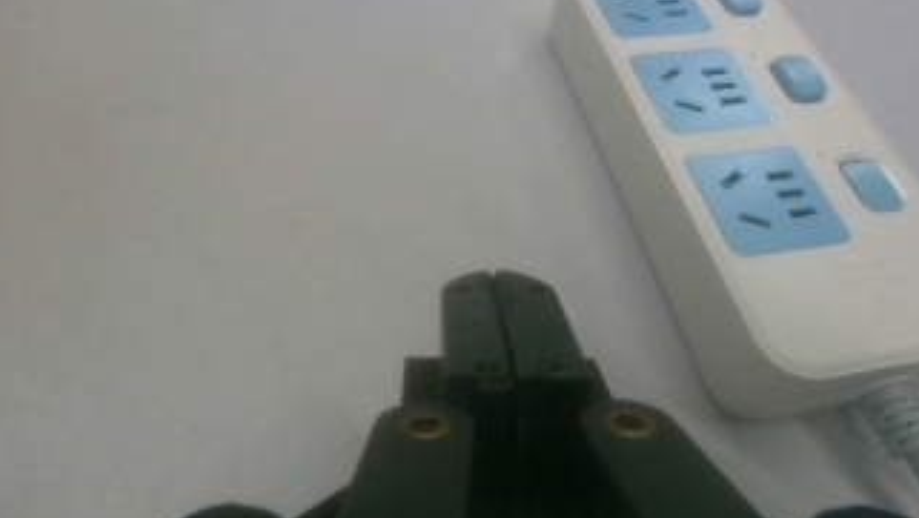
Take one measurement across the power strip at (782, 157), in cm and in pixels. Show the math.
Real size: about 7.9 cm
Opposite edges: (651, 257), (857, 101)
Size in the image = sqrt((857 - 651)^2 + (257 - 101)^2) = 258 px
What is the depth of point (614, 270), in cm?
18.4
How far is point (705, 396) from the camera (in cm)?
16.6
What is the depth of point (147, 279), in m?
0.174
